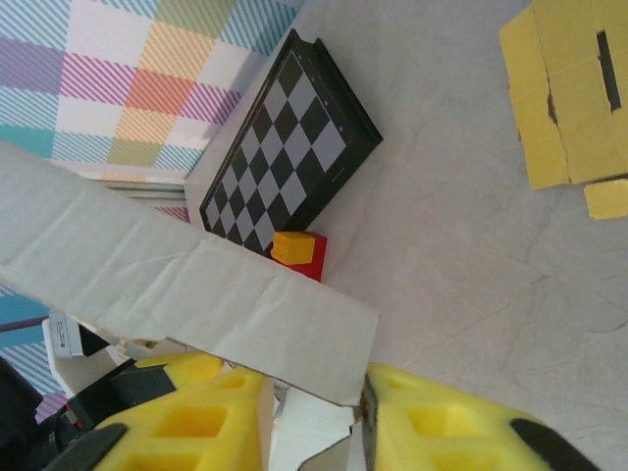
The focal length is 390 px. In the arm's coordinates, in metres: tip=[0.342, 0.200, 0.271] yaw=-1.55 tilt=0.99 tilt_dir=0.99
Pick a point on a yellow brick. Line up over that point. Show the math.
Yellow brick: at (292, 247)
Spot straight below the gripper: (622, 295)
Offset right in the image ≈ -0.296 m
Offset up in the image ≈ 0.035 m
Image right, in the arm's axes = (cos(yaw), sin(yaw)) = (cos(-1.55), sin(-1.55)) = (0.021, -1.000)
Image up, in the arm's axes = (-sin(yaw), cos(yaw)) = (1.000, 0.021)
Move = offset right * image right + offset up * image up = -0.296 * (0.021, -1.000) + 0.035 * (1.000, 0.021) = (0.029, 0.297) m
New position = tip + move = (0.342, 0.200) + (0.029, 0.297) = (0.371, 0.497) m
Length of the move = sqrt(0.029^2 + 0.297^2) = 0.298 m
Lined up already (within 0.02 m)? 0.298 >= 0.02, so no
